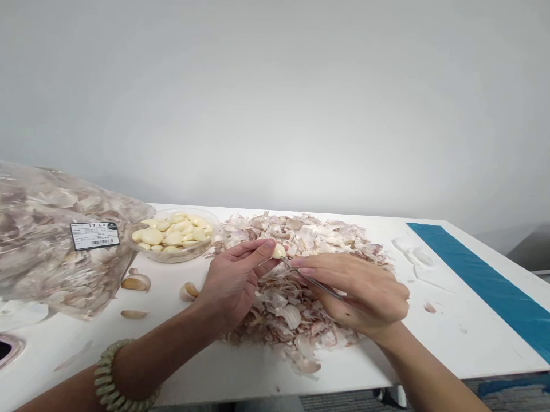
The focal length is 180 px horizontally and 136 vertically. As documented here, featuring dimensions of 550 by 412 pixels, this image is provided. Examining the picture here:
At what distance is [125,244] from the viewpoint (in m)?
0.261

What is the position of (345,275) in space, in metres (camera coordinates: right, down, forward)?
(0.054, 0.071, 0.138)

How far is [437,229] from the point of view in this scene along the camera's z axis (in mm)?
531

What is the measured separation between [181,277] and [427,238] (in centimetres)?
59.5

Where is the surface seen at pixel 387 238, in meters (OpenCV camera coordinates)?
(0.278, 0.108, 0.446)

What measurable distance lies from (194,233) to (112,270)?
0.386 ft

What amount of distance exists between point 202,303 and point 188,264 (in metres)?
0.171

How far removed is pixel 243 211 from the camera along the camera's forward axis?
1.536 ft

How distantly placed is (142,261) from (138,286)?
0.061 m

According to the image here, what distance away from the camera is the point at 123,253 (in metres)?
0.263

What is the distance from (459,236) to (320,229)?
48.5cm

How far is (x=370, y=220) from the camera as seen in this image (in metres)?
0.521

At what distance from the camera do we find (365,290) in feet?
0.422

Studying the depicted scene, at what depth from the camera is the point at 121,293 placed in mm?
250

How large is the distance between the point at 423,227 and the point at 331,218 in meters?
0.283

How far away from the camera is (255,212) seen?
1.547 feet

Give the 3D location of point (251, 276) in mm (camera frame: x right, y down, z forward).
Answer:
(-27, 110, 213)

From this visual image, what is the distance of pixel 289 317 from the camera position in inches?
8.32

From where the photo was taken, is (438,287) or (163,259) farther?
(438,287)
